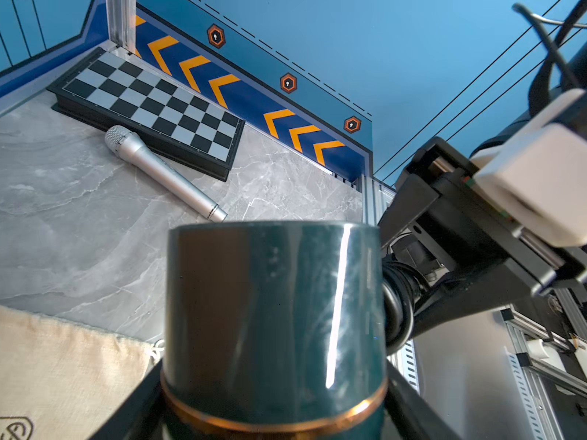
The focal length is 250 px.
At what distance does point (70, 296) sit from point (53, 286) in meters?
0.024

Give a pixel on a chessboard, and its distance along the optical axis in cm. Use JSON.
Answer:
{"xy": [151, 102], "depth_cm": 45.5}

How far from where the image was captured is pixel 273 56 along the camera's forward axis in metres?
0.578

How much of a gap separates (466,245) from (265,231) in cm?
16.2

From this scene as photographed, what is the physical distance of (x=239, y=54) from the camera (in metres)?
0.583

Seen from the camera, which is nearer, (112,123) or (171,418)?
(171,418)

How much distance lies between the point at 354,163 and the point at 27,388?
30.08 inches

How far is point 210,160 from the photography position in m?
0.460

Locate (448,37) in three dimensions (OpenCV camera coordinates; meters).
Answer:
(0.308, -0.345, 0.517)

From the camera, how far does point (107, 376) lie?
0.276 meters

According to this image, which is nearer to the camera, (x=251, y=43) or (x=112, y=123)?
(x=112, y=123)

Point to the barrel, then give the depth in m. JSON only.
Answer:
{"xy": [273, 304], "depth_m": 0.057}

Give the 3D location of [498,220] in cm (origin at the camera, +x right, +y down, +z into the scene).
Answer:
(11.4, 0.0, 14.7)

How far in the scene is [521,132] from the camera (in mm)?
88

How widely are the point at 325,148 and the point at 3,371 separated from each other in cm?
72.1

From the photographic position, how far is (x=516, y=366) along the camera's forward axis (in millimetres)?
695

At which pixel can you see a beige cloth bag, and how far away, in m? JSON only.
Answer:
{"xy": [26, 374], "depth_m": 0.243}

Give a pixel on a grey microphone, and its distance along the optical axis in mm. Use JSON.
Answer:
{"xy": [163, 171], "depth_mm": 404}

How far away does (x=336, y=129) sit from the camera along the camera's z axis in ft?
2.250

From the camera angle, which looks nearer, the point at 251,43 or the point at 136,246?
the point at 136,246

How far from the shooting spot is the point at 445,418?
50.0 centimetres
